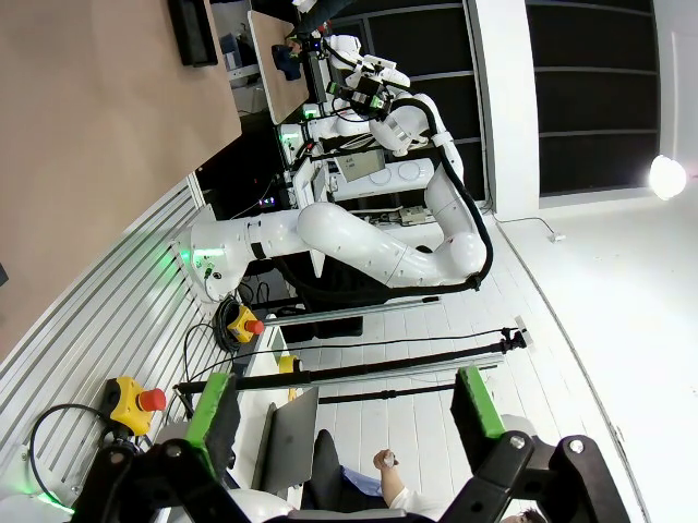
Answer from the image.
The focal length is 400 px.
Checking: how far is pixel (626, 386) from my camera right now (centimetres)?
245.4 cm
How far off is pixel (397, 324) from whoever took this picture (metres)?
3.743 m
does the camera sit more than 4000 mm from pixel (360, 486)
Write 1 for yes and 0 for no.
0
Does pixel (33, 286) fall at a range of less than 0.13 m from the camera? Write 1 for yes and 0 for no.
0
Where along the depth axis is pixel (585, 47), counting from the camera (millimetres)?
3961 mm
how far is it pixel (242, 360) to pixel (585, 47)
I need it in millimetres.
5491 mm
